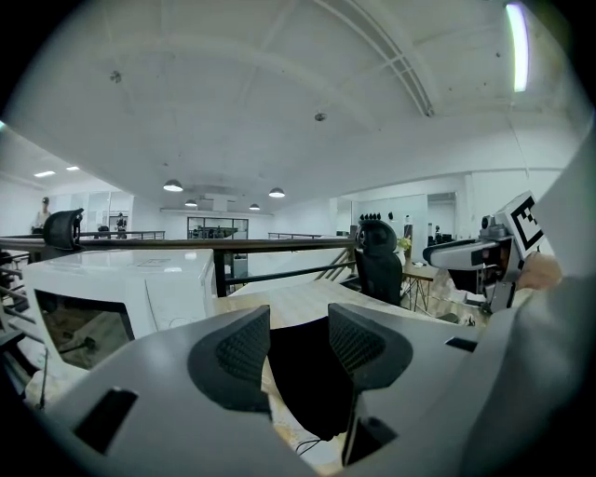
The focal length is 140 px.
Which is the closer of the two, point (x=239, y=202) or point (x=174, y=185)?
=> Point (x=174, y=185).
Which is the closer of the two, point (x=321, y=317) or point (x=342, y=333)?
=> Point (x=342, y=333).
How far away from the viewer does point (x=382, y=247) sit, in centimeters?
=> 60.6 centimeters.
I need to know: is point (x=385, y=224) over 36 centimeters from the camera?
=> Yep.
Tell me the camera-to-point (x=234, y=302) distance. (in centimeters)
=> 55.7 centimeters.
